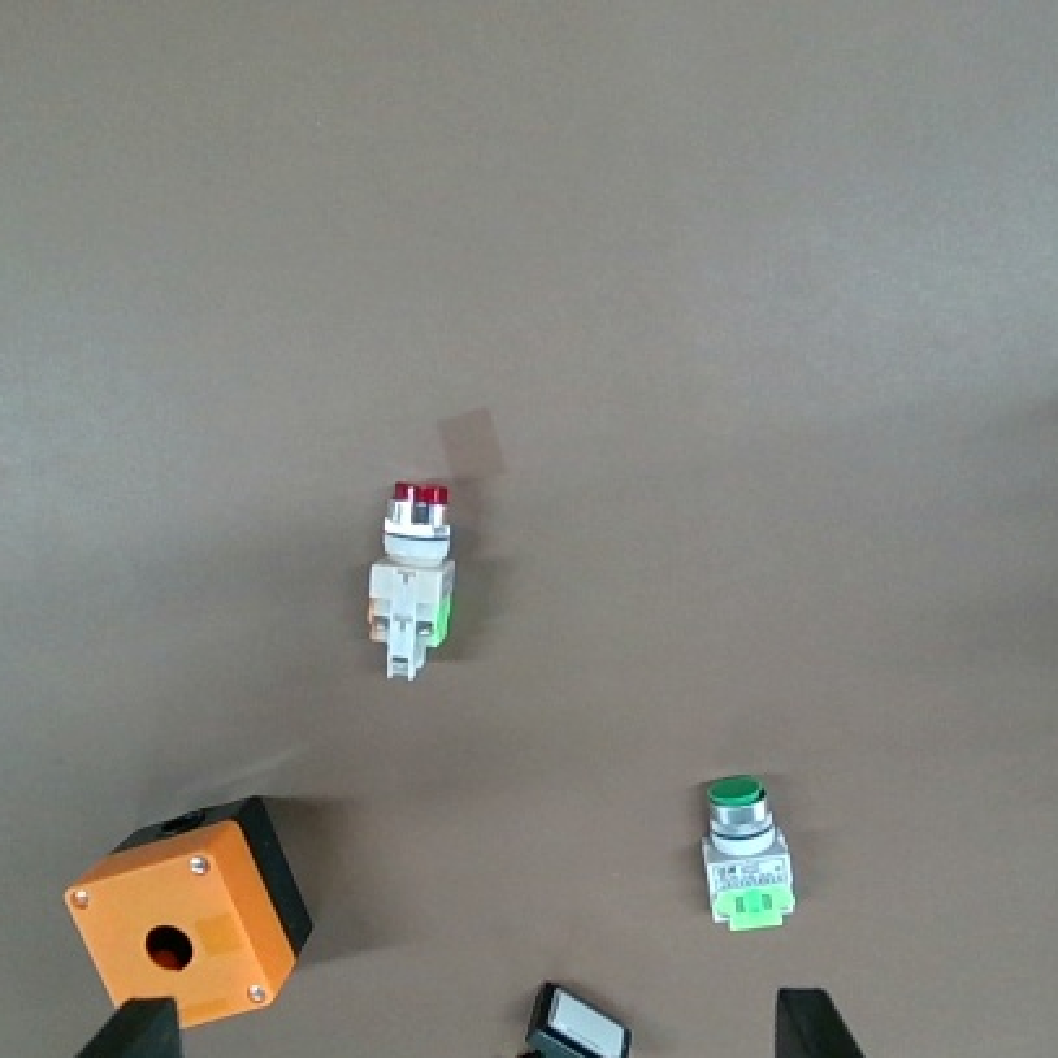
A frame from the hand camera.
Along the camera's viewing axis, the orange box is 0.429 m out.
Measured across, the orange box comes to 0.092 m.
